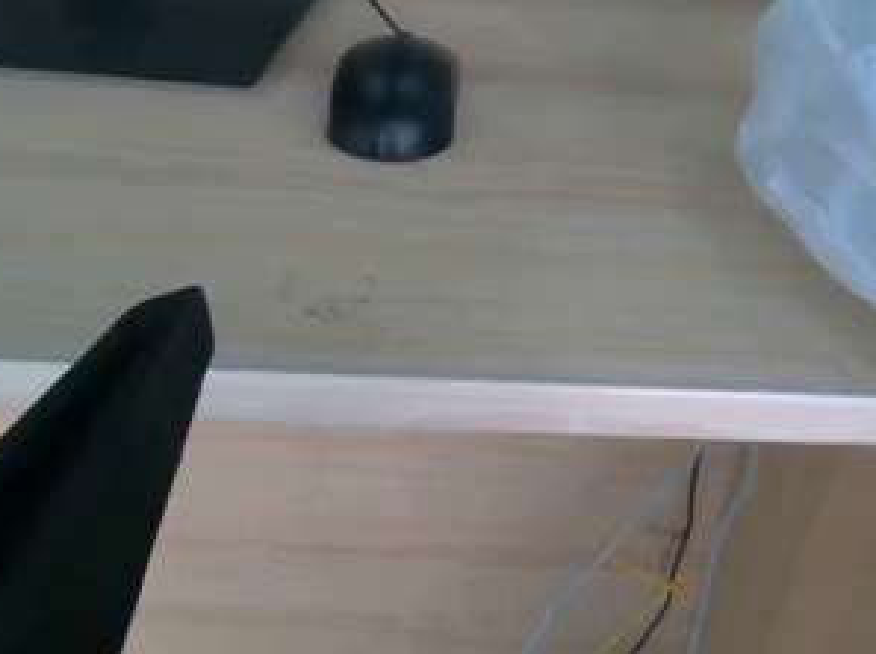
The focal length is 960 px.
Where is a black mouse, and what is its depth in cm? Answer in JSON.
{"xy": [393, 83], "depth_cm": 37.8}
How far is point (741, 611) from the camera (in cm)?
86.2
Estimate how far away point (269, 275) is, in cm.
30.6
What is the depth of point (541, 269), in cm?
31.9
